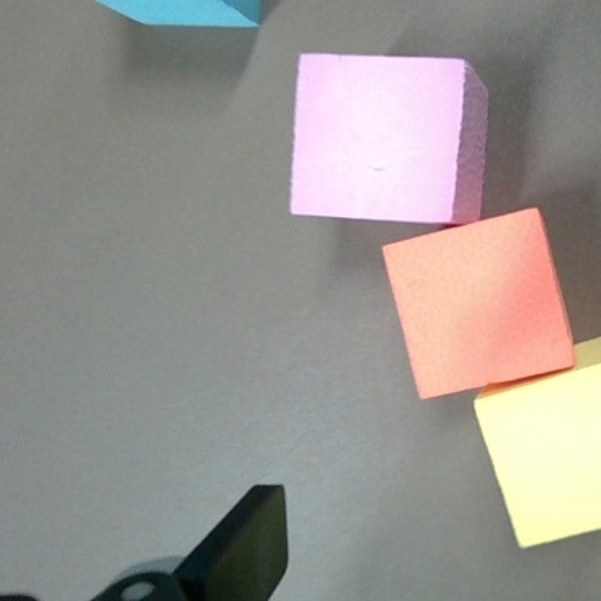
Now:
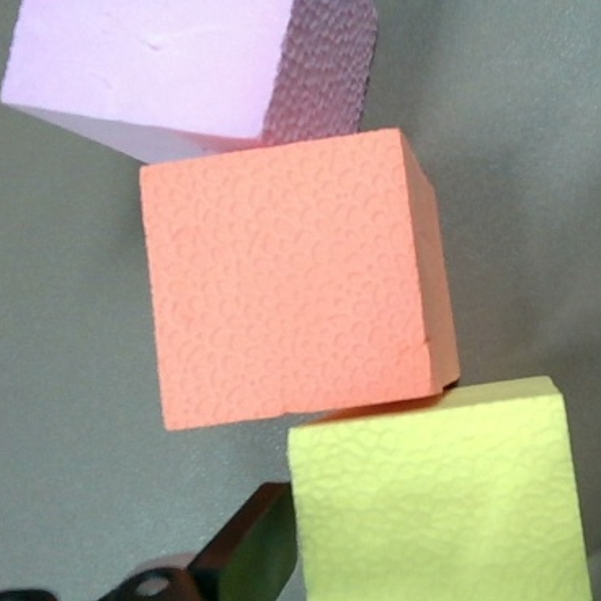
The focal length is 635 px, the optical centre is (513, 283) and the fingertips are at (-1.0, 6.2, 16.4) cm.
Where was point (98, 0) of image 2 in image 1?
[338, 143]
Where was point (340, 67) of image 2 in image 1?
[476, 147]
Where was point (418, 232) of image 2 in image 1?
[555, 269]
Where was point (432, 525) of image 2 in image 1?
[571, 438]
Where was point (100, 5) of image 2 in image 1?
[340, 146]
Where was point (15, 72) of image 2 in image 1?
[297, 194]
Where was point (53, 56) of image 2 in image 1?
[317, 182]
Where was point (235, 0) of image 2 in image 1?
[424, 134]
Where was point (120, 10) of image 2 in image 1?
[352, 148]
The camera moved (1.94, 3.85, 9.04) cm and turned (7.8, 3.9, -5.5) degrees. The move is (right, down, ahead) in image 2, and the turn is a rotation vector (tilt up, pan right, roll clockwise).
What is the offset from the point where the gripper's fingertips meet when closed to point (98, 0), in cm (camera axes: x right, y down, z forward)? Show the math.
Same point in image 1: (338, 143)
Lens distortion: small
With the camera's turn undone = (338, 143) rotated by (-7.8, -3.9, 5.5) degrees = (305, 211)
Disparity in y = 211 - 0 = 211 px
Pixels from centre = 211 - 283 = -72 px
Depth = (focal length * move down - pixels from centre * move ahead) / disparity = (635 * 3.85 - (-72) * 9.04) / 211 = (2444.75 - (-650.88)) / 211 = 3095.63 / 211 = 14.7 cm
Right of the camera = (x - centre x) * depth / focal length = (98 - 513) * 14.7 / 635 = -9.6 cm
Down from the camera = (y - centre y) * depth / focal length = (0 - 283) * 14.7 / 635 = -6.6 cm
From the fingertips = (right, down, depth) - fingertips = (-9.6, -6.6, 14.7) - (-1.0, 6.2, 16.4) = (-8.6, -12.8, -1.7) cm
If I closed now, would that point be between the fingertips? no
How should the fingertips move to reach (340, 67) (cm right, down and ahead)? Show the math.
Same point in image 1: (476, 147)
Lens distortion: small
With the camera's turn undone = (476, 147) rotated by (-7.8, -3.9, 5.5) degrees = (443, 230)
Disparity in y = 230 - 67 = 163 px
Pixels from centre = 230 - 283 = -53 px
Depth = (focal length * move down - pixels from centre * move ahead) / disparity = (635 * 3.85 - (-53) * 9.04) / 163 = (2444.75 - (-479.12)) / 163 = 2923.87 / 163 = 17.9 cm
Right of the camera = (x - centre x) * depth / focal length = (340 - 513) * 17.9 / 635 = -4.9 cm
Down from the camera = (y - centre y) * depth / focal length = (67 - 283) * 17.9 / 635 = -6.1 cm
From the fingertips = (right, down, depth) - fingertips = (-4.9, -6.1, 17.9) - (-1.0, 6.2, 16.4) = (-3.9, -12.3, 1.5) cm
If I closed now, would that point be between the fingertips? no
